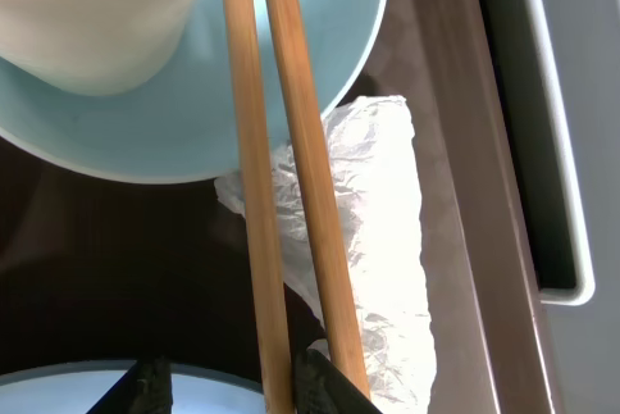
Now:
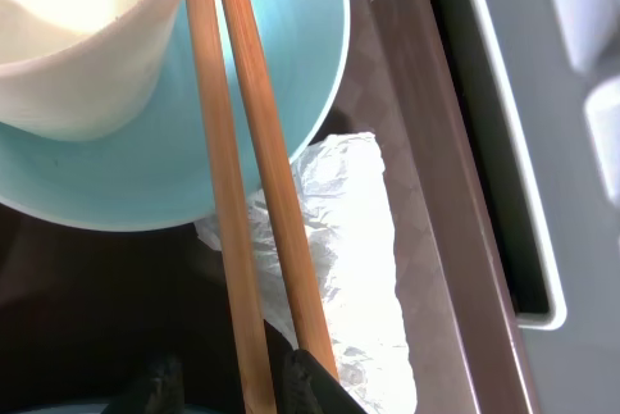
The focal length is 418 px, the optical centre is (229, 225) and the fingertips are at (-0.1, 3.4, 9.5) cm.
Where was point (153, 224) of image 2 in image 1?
[173, 178]
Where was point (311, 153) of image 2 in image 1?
[340, 114]
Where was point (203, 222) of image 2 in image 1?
[223, 183]
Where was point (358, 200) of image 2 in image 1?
[386, 165]
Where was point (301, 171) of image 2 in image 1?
[328, 133]
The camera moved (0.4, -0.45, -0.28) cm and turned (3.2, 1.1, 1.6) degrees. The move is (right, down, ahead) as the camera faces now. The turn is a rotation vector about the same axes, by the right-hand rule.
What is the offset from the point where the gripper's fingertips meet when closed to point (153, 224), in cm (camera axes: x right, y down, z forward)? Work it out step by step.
Same point in image 1: (173, 178)
Lens distortion: small
With the camera's turn undone = (173, 178) rotated by (-3.2, -1.1, -1.6) degrees = (164, 203)
Parallax in y = 203 − 224 = -21 px
Pixels from centre = 203 − 225 = -22 px
Depth = (focal length × move down − pixels from centre × move ahead) / parallax = (418 × (-0.45) − (-22) × (-0.28)) / (-21) = (-188.1 − 6.16) / (-21) = -194.26 / (-21) = 9.3 cm
Right of the camera = (x − centre x) × depth / focal length = (153 − 229) × 9.3 / 418 = -1.7 cm
Down from the camera = (y − centre y) × depth / focal length = (224 − 225) × 9.3 / 418 = 0.0 cm
Offset = (right, down, depth) − fingertips = (-1.7, 0.0, 9.3) − (-0.1, 3.4, 9.5) = (-1.6, -3.4, -0.2) cm
Between the fingers? no
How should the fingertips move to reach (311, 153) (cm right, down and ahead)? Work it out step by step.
Same point in image 1: (340, 114)
Lens distortion: small
With the camera's turn undone = (340, 114) rotated by (-3.2, -1.1, -1.6) degrees = (327, 136)
Parallax in y = 136 − 153 = -17 px
Pixels from centre = 136 − 225 = -89 px
Depth = (focal length × move down − pixels from centre × move ahead) / parallax = (418 × (-0.45) − (-89) × (-0.28)) / (-17) = (-188.1 − 24.92) / (-17) = -213.02 / (-17) = 12.5 cm
Right of the camera = (x − centre x) × depth / focal length = (311 − 229) × 12.5 / 418 = 2.5 cm
Down from the camera = (y − centre y) × depth / focal length = (153 − 225) × 12.5 / 418 = -2.2 cm
Offset = (right, down, depth) − fingertips = (2.5, -2.2, 12.5) − (-0.1, 3.4, 9.5) = (2.6, -5.6, 3.0) cm
Between the fingers? no
